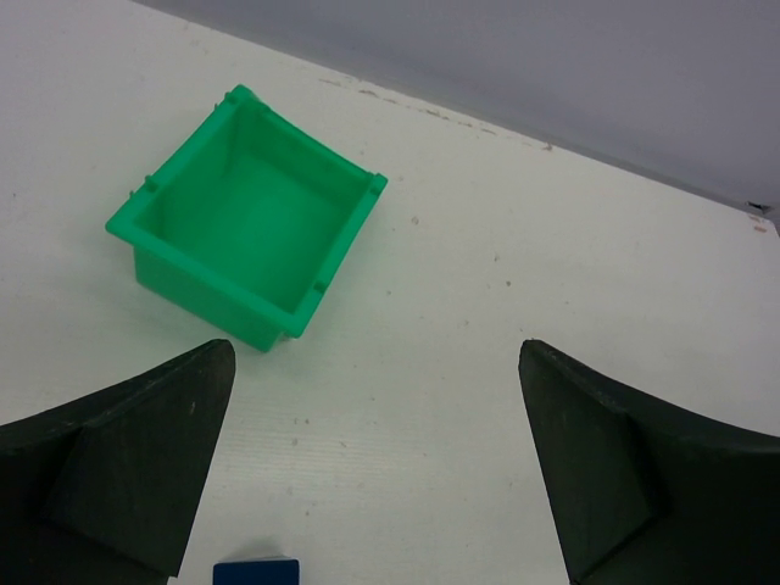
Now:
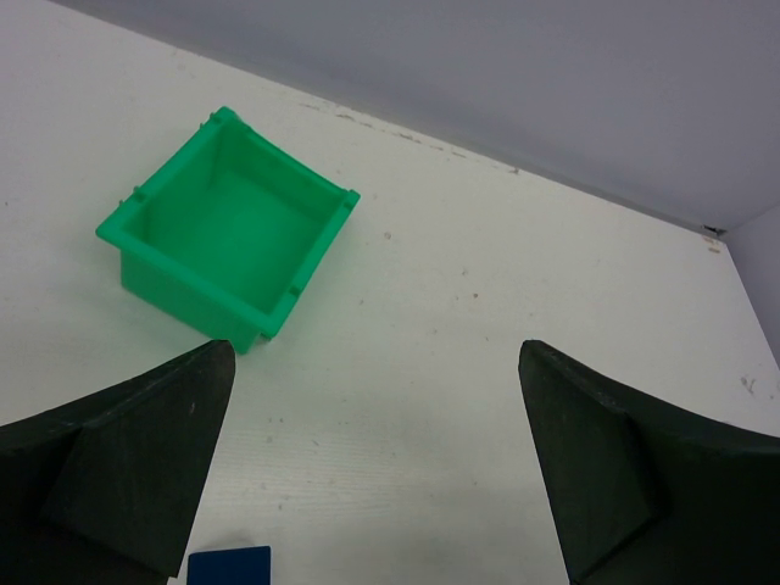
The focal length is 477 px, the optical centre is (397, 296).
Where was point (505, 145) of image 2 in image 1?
[537, 120]
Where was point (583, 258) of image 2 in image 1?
[620, 241]
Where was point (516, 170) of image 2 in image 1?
[549, 146]
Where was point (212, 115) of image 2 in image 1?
[227, 94]
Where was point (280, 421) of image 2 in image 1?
[306, 422]
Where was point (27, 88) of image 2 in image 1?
[32, 69]
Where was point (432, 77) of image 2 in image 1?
[460, 47]
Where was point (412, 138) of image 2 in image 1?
[439, 114]
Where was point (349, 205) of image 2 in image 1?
[375, 190]
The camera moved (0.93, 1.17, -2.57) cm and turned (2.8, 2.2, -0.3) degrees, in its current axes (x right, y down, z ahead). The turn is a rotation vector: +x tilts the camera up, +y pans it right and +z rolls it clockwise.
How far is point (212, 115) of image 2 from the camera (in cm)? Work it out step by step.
Same point in image 1: (227, 94)
Lens distortion: small
Corrected for the turn = (227, 94) rotated by (-2.8, -2.2, 0.3) degrees = (211, 117)
Parallax in y = 117 − 115 = 2 px, too small to triangulate
Depth by eye ≈ 35.3 cm
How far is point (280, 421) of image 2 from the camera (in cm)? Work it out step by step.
Same point in image 1: (306, 422)
Lens distortion: small
Corrected for the turn = (306, 422) rotated by (-2.8, -2.2, 0.3) degrees = (285, 448)
Parallax in y = 448 − 421 = 27 px
Pixels from centre = 448 − 296 = 152 px
Depth = (focal length × move down − pixels from centre × move ahead) / parallax = (477 × 1.17 − 152 × (-2.57)) / 27 = (558.09 − (-390.64)) / 27 = 948.73 / 27 = 35.1 cm
